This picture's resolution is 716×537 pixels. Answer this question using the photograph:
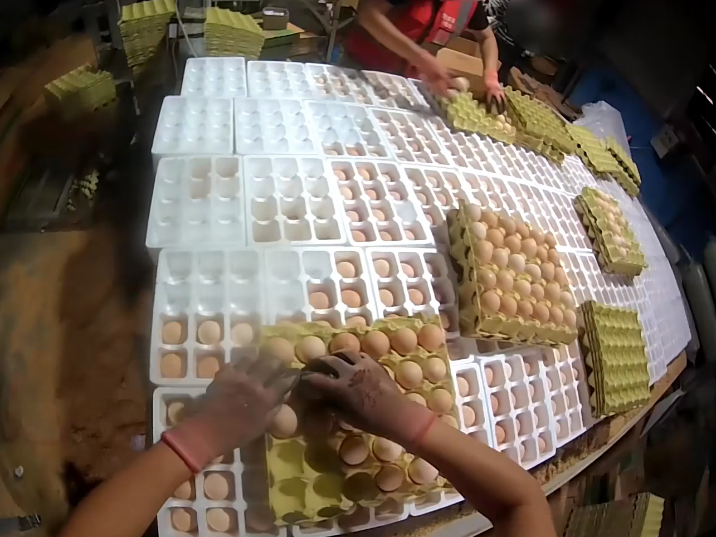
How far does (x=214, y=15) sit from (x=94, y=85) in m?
0.703

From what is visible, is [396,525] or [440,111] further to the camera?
[440,111]

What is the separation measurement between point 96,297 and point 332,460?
140.0 centimetres

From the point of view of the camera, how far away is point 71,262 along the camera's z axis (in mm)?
1238

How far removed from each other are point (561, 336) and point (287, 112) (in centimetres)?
84.3

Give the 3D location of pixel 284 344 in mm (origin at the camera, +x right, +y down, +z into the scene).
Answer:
(-100, 104, 455)

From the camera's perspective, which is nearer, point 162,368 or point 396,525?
point 162,368

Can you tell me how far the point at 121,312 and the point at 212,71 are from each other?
3.556ft

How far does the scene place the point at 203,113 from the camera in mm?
738

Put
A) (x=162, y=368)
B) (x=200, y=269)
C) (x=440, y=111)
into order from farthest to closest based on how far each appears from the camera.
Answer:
(x=440, y=111) > (x=200, y=269) > (x=162, y=368)

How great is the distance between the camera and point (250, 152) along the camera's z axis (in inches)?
27.87

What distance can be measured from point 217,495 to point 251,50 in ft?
4.368

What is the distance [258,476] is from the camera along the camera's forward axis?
40.8cm

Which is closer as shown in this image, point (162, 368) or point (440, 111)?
point (162, 368)

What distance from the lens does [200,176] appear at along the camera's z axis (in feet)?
2.104

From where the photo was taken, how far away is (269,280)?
0.567 meters

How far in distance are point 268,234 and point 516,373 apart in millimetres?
577

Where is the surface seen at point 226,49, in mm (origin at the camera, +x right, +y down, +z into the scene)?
(-428, -818, 1001)

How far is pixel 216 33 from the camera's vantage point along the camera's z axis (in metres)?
0.908

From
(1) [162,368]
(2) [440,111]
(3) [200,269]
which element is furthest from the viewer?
(2) [440,111]

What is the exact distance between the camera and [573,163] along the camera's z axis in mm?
1283

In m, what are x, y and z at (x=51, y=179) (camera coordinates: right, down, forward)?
(-1.577, -0.514, 1.222)

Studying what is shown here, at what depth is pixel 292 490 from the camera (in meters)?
0.379
